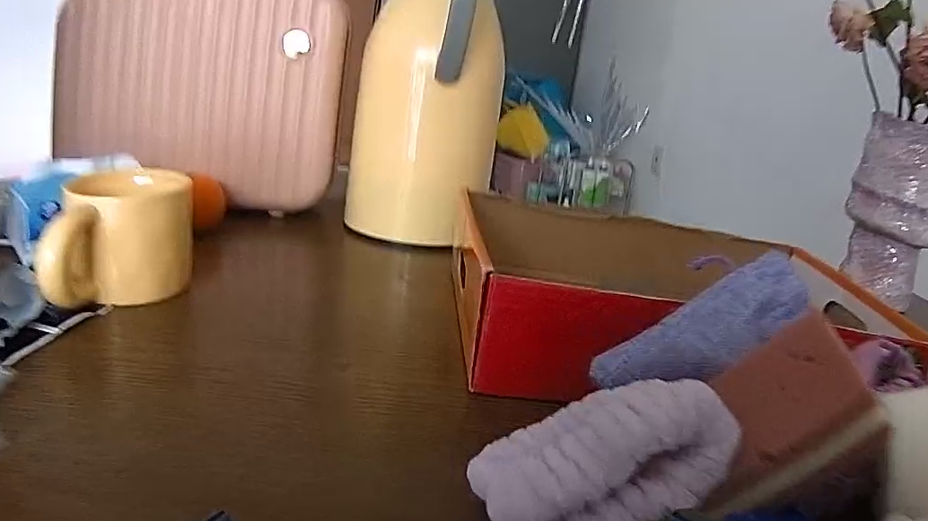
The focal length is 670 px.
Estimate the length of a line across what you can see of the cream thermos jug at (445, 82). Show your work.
Physical span: about 13.3 cm
Edge pixels: (361, 70), (503, 91)
Span in the image = sqrt((503 - 361)^2 + (91 - 70)^2) = 144 px
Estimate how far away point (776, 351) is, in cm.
28.4
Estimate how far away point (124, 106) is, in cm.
56.8
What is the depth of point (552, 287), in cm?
35.8
